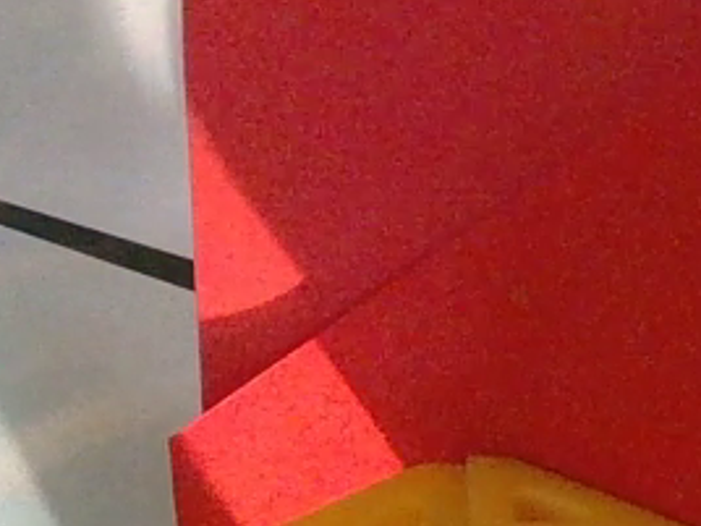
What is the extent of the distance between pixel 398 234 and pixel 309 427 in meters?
0.02

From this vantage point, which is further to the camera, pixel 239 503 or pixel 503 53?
pixel 239 503

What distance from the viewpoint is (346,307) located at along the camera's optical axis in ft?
0.31

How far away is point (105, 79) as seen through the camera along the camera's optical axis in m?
0.13

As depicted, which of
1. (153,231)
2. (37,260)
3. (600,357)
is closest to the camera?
(600,357)

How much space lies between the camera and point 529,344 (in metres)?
0.08

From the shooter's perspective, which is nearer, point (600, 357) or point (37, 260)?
point (600, 357)

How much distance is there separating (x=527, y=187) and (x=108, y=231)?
7.4 centimetres

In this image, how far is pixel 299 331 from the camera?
100 mm

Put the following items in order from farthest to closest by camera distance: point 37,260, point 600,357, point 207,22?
point 37,260
point 207,22
point 600,357

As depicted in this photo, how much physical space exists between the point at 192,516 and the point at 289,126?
0.05 meters

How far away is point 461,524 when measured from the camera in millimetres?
79

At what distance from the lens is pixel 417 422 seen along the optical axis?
3.56 inches

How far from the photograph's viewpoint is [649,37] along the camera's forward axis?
0.07 meters

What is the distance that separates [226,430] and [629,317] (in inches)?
1.96

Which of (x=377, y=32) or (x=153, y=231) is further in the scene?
(x=153, y=231)

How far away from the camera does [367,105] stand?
8.6cm

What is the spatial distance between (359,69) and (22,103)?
7.5 cm

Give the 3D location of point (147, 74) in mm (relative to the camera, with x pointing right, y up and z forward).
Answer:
(-23, 22, 119)

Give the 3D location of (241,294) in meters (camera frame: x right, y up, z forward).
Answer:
(-0.011, -0.003, 0.105)

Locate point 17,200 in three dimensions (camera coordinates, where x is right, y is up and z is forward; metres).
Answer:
(-0.048, 0.009, 0.153)

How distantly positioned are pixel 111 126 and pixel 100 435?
48 millimetres

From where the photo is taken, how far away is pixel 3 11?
0.464 ft
